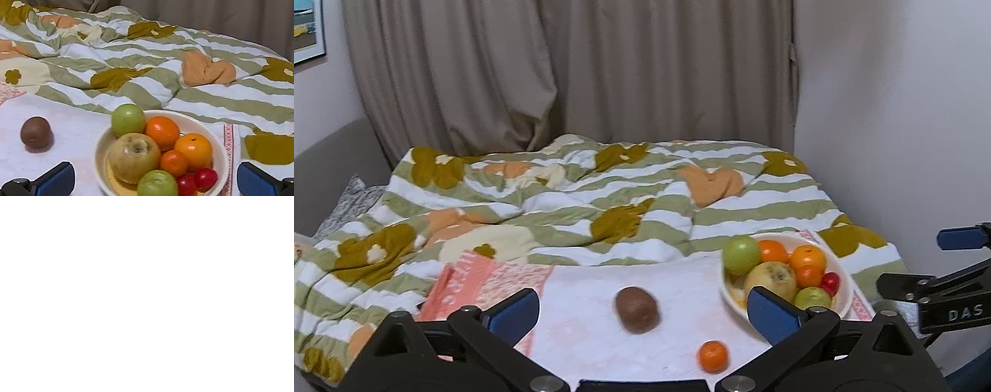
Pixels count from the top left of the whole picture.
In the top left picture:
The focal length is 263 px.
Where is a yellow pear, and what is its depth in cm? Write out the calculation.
Location: (134, 157)
Edges: (113, 171), (155, 141)
Span in pixels = √((155 − 113)² + (171 − 141)²) = 52 px
Physical span ≈ 6.9 cm
Depth = focal length × physical span / span in pixels = 263 × 6.9 / 52 = 34.9 cm
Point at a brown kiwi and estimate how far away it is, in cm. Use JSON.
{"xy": [36, 132], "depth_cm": 38.8}
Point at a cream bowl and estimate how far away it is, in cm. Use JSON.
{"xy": [220, 167], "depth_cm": 37.1}
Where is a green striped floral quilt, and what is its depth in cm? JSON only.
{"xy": [135, 62], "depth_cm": 99.7}
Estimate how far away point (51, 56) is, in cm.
105.0
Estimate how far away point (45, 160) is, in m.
0.387
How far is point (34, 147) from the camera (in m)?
0.392
